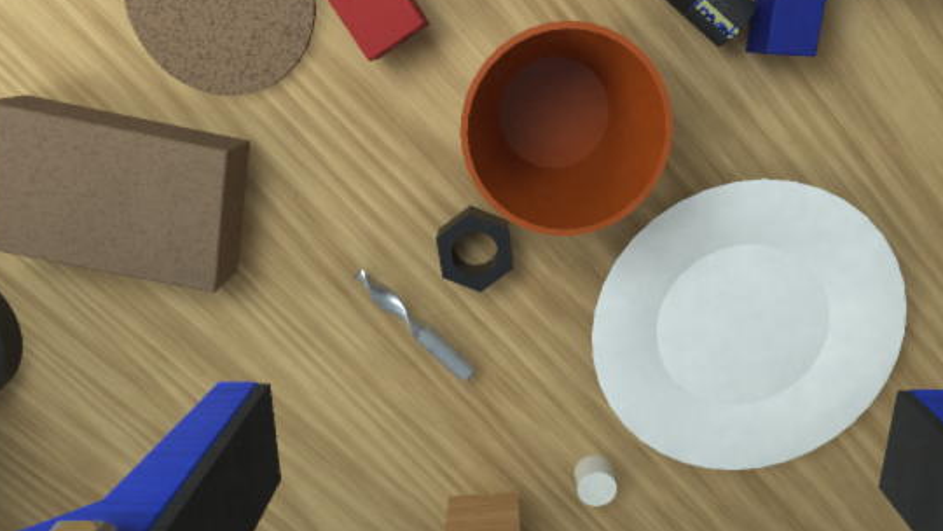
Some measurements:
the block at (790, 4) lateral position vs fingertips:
0.115 m right
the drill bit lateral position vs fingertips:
0.068 m left
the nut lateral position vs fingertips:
0.039 m left
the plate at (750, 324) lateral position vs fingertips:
0.123 m right
